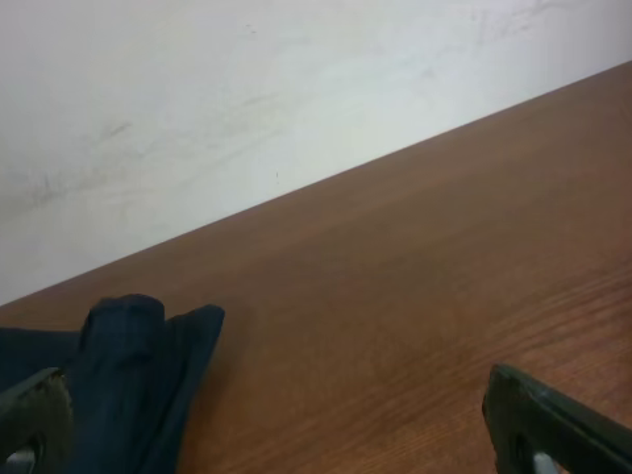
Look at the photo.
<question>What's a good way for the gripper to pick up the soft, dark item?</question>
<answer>Pinch a raised fold, lift gently</answer>
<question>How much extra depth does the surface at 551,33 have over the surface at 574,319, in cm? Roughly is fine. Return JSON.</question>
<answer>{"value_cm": 38}</answer>
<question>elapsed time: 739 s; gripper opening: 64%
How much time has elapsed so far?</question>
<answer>So far, 739 seconds have elapsed.</answer>
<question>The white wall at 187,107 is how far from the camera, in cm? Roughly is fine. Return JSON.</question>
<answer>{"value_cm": 55}</answer>
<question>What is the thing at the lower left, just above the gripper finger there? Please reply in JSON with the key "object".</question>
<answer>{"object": "dark blue cloth"}</answer>
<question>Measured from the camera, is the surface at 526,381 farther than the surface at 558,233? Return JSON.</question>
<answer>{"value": false}</answer>
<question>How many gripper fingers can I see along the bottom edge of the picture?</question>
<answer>There are two gripper fingers.</answer>
